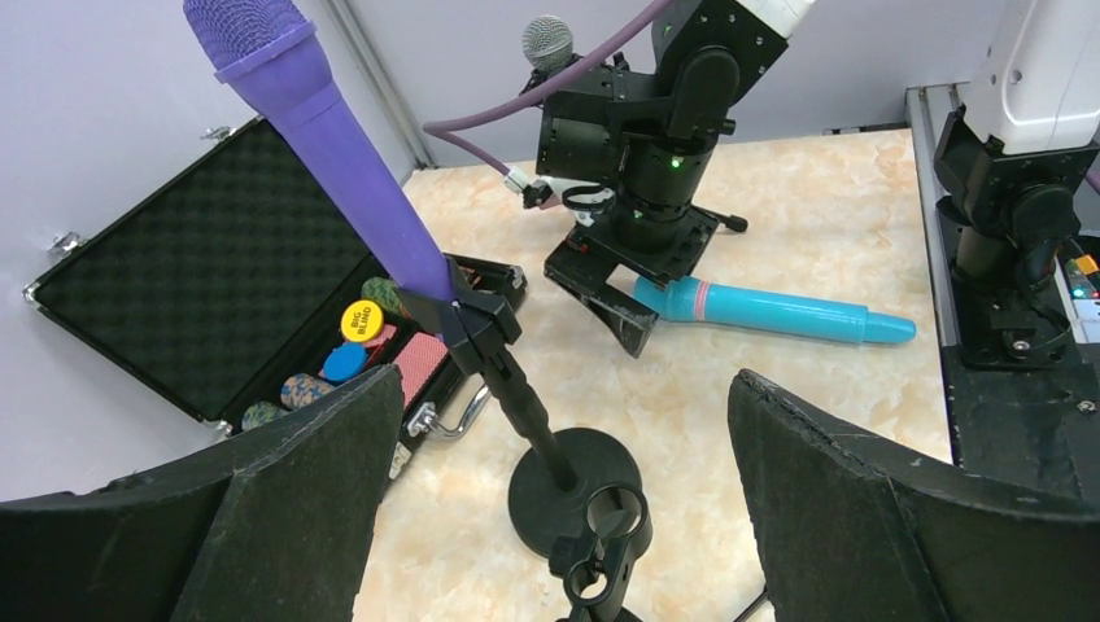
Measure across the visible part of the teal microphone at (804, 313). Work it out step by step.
True span ~ 23.4 cm
Edges: (633, 292), (915, 328)
Span in pixels = sqrt((915 - 633)**2 + (328 - 292)**2) = 284 px
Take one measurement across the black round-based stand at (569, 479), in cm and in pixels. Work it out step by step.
True span ~ 10.6 cm
Edges: (512, 523), (619, 443)
Span in pixels = sqrt((619 - 512)**2 + (523 - 443)**2) = 134 px
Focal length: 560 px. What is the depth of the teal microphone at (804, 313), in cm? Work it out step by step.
Distance from the camera = focal length * true span / span in pixels = 560 * 23.4 / 284 = 46.1 cm
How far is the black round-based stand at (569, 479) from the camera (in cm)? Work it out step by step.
Distance from the camera = focal length * true span / span in pixels = 560 * 10.6 / 134 = 44.3 cm
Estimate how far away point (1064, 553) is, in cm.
4.8
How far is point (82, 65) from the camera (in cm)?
54.4
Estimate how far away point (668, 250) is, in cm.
45.4
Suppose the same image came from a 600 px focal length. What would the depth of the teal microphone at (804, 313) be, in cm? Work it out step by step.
Distance from the camera = focal length * true span / span in pixels = 600 * 23.4 / 284 = 49.4 cm
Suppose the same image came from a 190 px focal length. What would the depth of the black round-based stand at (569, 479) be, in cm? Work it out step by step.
Distance from the camera = focal length * true span / span in pixels = 190 * 10.6 / 134 = 15.0 cm
